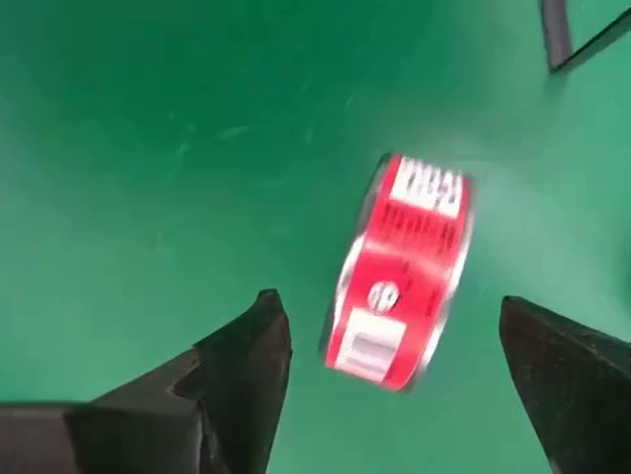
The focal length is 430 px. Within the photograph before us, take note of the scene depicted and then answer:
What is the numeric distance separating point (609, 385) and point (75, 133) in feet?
0.792

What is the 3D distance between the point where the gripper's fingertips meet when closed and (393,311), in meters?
0.003

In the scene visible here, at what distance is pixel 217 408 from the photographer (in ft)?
0.215

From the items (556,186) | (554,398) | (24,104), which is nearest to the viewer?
(554,398)

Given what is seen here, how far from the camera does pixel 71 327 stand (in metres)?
0.235

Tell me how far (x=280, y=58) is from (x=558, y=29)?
0.422 ft

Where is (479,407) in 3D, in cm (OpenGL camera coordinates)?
(8.1, -8.4, -20.4)

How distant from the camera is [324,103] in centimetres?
20.4

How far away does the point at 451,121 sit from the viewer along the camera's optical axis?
19.6cm

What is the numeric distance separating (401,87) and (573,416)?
0.162m

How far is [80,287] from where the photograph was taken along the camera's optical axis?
0.232m

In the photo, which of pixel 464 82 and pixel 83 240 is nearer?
pixel 464 82

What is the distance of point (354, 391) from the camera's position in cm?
21.4

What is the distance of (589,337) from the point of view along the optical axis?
0.074 meters

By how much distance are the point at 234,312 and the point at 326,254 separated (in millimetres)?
55

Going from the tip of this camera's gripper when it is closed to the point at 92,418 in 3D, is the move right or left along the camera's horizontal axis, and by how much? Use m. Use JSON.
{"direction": "left", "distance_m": 0.042}

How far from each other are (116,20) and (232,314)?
15.2 centimetres

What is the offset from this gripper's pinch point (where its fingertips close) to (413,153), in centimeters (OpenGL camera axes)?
(2.5, 5.8, -9.2)

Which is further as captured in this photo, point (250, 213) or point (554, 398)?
point (250, 213)

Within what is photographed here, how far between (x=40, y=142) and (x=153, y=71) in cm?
6.9

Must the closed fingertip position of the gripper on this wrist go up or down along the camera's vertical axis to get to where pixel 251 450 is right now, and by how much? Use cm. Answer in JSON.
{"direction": "down", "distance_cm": 2.0}

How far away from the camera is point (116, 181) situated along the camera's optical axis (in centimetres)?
22.3

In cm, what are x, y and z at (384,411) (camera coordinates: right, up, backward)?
(3.5, -8.7, -21.2)

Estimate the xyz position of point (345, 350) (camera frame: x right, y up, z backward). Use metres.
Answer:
(0.008, -0.031, -0.117)

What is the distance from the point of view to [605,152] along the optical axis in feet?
0.614

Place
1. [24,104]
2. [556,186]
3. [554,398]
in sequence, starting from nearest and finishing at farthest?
[554,398], [556,186], [24,104]

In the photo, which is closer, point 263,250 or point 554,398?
point 554,398
